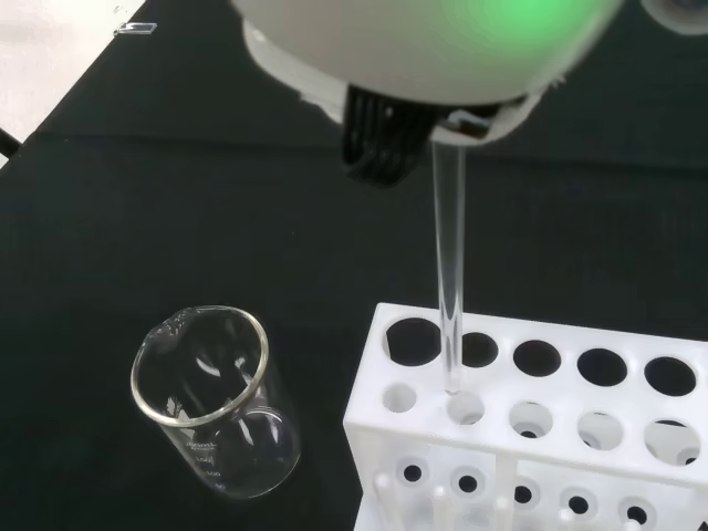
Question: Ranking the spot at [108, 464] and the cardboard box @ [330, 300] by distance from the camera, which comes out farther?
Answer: No cardboard box in view, so I can't say.

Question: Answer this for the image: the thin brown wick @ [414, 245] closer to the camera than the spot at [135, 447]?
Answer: I can't spot any thin brown wick.

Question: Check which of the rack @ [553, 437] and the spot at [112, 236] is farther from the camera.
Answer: The spot at [112, 236].

